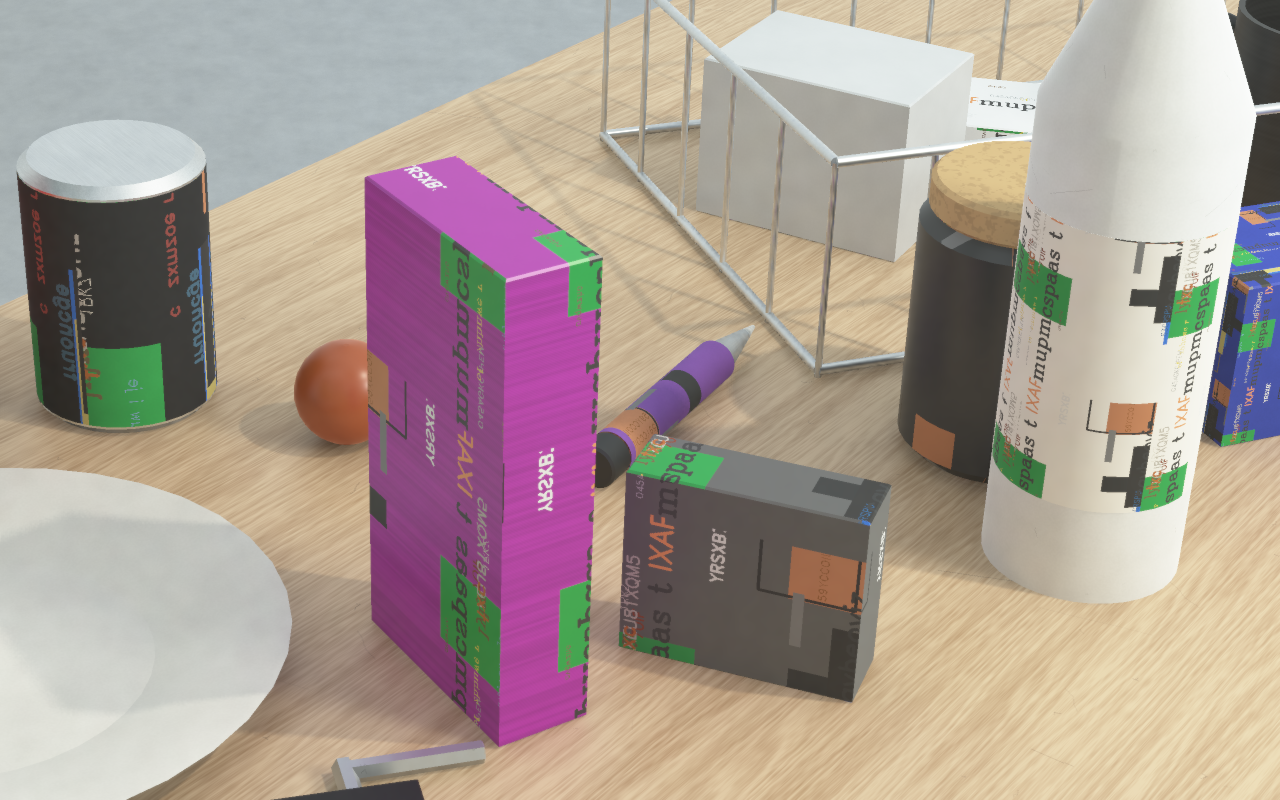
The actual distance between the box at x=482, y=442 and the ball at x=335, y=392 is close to 21 cm.
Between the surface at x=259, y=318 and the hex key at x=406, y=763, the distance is 34 cm.
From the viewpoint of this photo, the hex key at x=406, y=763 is 81 cm away.
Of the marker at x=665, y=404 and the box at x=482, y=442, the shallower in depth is the box.
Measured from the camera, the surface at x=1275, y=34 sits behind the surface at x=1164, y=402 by 28 cm.
